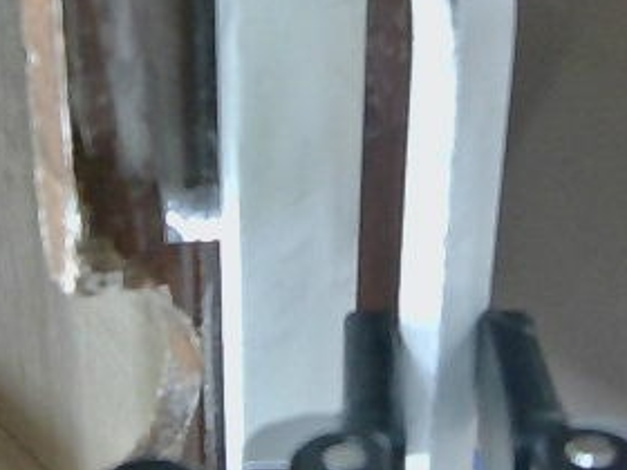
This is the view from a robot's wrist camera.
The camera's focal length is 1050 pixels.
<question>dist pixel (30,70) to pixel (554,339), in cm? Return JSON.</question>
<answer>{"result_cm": 25.5}</answer>
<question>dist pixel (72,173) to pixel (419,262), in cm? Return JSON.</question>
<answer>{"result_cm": 4.6}</answer>
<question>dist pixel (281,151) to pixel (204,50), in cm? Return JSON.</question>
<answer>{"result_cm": 1.9}</answer>
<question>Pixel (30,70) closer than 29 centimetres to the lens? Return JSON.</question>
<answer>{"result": true}</answer>
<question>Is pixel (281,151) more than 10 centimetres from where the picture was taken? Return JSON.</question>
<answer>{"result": true}</answer>
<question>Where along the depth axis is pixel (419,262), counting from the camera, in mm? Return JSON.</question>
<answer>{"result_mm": 139}</answer>
